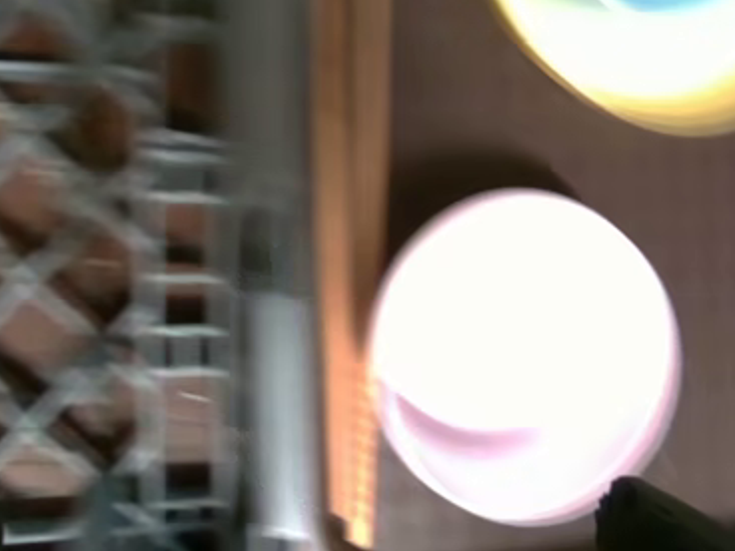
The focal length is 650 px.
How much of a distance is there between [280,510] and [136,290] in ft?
0.380

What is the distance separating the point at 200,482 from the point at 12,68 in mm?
174

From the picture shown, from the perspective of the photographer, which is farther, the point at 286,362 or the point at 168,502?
the point at 168,502

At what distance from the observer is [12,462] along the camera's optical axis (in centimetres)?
23.2

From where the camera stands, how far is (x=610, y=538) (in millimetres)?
96

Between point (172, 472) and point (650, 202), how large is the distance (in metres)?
0.246

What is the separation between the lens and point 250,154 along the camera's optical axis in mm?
256

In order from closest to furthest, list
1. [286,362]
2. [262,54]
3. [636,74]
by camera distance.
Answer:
[286,362]
[262,54]
[636,74]

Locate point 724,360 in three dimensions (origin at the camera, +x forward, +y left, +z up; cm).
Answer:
(33.0, -17.0, -4.1)

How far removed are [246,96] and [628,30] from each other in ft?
0.590

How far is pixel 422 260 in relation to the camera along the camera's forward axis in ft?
0.928

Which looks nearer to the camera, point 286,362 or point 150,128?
point 286,362

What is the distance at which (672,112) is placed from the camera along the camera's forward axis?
319mm

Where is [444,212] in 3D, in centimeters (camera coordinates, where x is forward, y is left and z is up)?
(28.7, -3.2, 2.7)

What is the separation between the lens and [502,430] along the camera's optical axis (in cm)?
29.0

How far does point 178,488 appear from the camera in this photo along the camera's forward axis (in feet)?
0.826

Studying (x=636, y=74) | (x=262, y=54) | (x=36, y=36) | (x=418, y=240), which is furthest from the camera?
(x=636, y=74)

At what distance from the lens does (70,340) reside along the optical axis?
239mm

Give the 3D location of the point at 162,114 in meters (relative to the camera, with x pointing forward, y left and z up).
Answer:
(0.245, 0.080, 0.062)

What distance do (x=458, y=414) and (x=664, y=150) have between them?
6.22 inches

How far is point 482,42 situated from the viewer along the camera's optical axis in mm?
290

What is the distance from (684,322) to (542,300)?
80 mm

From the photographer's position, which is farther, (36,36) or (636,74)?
(636,74)
